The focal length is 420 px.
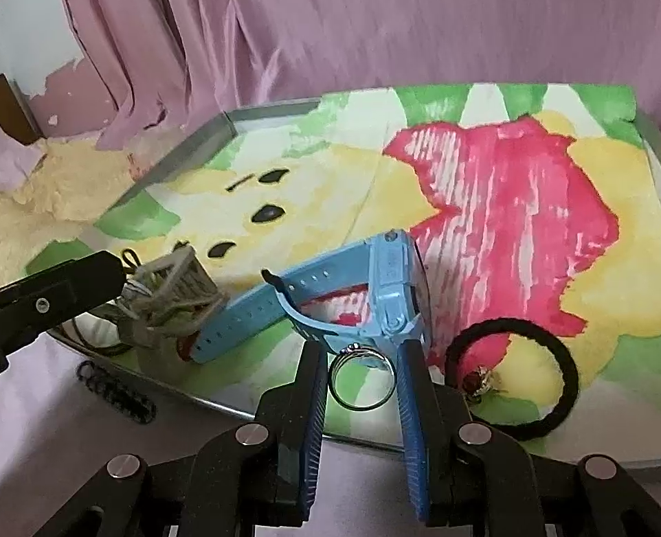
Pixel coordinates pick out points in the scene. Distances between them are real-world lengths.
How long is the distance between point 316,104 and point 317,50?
0.60m

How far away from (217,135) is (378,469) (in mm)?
308

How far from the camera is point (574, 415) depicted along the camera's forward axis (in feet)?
0.42

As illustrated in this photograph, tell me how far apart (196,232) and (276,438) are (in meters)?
0.22

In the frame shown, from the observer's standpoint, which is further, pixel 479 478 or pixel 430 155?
pixel 430 155

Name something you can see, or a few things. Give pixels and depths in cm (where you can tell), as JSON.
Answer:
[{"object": "ring", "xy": [361, 378]}, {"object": "watch", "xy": [352, 292], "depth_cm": 20.0}]

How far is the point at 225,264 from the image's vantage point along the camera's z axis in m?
0.24

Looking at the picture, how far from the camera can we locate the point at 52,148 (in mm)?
1757

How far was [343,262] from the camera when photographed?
0.614 ft

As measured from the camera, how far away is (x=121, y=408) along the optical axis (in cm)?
18.0

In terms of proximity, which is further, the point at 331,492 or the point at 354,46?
the point at 354,46

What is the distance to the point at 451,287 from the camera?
0.628 feet

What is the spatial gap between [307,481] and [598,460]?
0.06 m

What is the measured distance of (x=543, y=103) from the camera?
249 millimetres

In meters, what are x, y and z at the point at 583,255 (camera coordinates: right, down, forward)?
(0.126, -0.005, 0.183)

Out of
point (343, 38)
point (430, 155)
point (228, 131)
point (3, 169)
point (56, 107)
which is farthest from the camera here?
point (56, 107)

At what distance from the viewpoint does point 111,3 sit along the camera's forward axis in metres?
1.13

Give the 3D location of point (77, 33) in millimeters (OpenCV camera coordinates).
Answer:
(-1051, -929, 1291)
